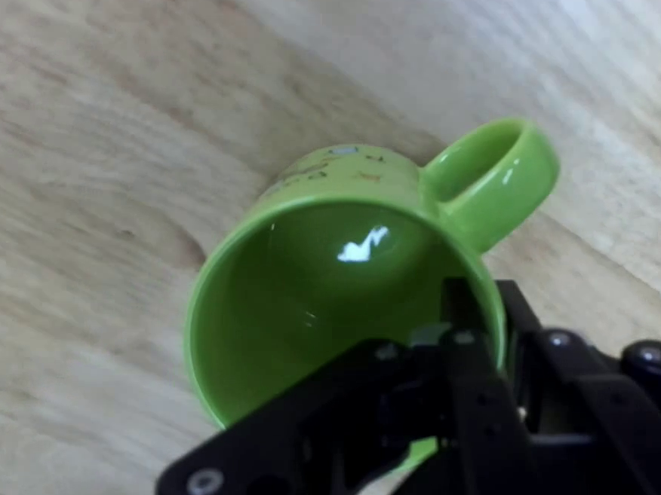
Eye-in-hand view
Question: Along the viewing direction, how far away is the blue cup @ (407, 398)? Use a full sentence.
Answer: I don't see the blue cup anywhere in the frame.

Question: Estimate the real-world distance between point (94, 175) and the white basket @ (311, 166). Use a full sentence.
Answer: I can't tell, because I don't see any white basket.

Question: Tell me the distance from the viewpoint to point (248, 54). Use a full sentence.
Answer: Point (248, 54) sits 22.1 centimeters from the camera.

Question: how far is it point (35, 157) to the cup @ (320, 279)
Use a full sentence.
Answer: The straight-line distance between point (35, 157) and the cup @ (320, 279) is 12.3 centimeters.

Question: How far into the scene is point (32, 227), counting from the camera? Use a full sentence.
Answer: The distance from the camera to point (32, 227) is 24.0 centimeters.

